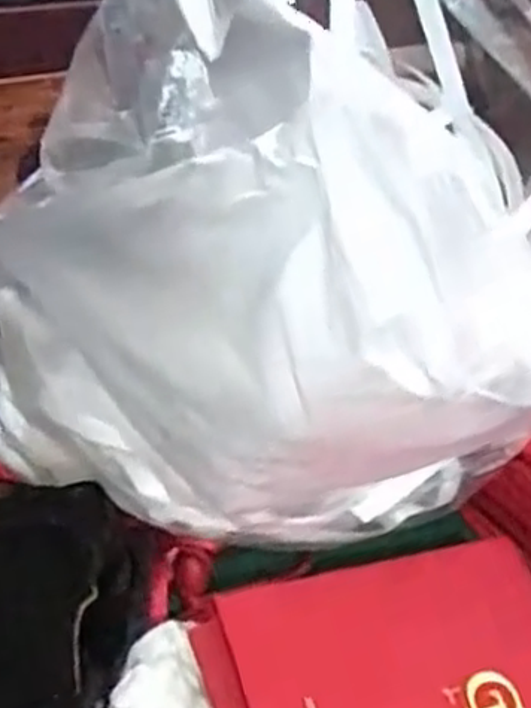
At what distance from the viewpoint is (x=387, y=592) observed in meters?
0.386

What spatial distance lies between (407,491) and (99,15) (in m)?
0.230

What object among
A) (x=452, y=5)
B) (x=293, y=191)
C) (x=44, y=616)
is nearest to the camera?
(x=293, y=191)

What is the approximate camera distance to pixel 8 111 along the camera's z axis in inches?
14.70

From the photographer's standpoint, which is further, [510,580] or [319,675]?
[510,580]

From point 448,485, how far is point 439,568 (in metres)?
0.037

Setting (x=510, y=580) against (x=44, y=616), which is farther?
(x=44, y=616)

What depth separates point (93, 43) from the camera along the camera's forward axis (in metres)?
0.351

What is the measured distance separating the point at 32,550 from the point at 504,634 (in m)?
0.215

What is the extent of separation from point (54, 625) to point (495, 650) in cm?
20.1

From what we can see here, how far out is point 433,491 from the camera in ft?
1.342

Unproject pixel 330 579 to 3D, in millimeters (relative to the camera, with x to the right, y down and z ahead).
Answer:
(27, 92, 388)

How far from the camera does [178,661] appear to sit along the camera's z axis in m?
0.388

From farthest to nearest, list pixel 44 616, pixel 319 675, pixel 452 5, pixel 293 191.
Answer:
pixel 44 616 → pixel 452 5 → pixel 319 675 → pixel 293 191

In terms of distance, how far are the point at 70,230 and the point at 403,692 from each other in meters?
0.214

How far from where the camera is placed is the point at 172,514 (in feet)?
1.252

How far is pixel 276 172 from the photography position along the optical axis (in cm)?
20.3

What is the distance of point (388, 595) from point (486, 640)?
4.3 centimetres

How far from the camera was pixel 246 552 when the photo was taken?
0.446 metres

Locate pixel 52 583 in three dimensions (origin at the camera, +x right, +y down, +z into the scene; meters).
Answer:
(-0.097, 0.105, 0.445)

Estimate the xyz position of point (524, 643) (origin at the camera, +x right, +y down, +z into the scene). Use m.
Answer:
(0.106, 0.117, 0.380)

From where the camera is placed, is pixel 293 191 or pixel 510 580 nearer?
pixel 293 191

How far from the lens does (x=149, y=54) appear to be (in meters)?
0.344
